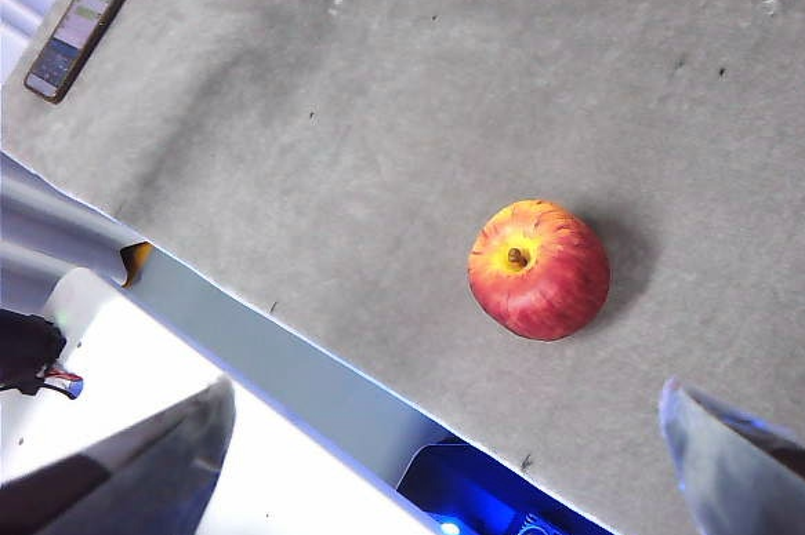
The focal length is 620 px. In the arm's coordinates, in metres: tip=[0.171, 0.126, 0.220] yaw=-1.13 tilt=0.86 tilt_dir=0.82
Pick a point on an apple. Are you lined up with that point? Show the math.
Apple: at (539, 269)
Going straight down, the gripper lands at: (617, 485)
Gap right in the image ~ -0.016 m
Gap up in the image ~ 0.094 m
Image right, in the arm's axes = (cos(yaw), sin(yaw)) = (cos(-1.13), sin(-1.13)) = (0.427, -0.904)
Image up, in the arm's axes = (-sin(yaw), cos(yaw)) = (0.904, 0.427)
Move = gap right * image right + gap up * image up = -0.016 * (0.427, -0.904) + 0.094 * (0.904, 0.427) = (0.078, 0.055) m
New position = tip + move = (0.171, 0.126) + (0.078, 0.055) = (0.249, 0.181) m
Length of the move = sqrt(0.078**2 + 0.055**2) = 0.095 m
Lined up (within 0.02 m)? 0.095 >= 0.02, so no
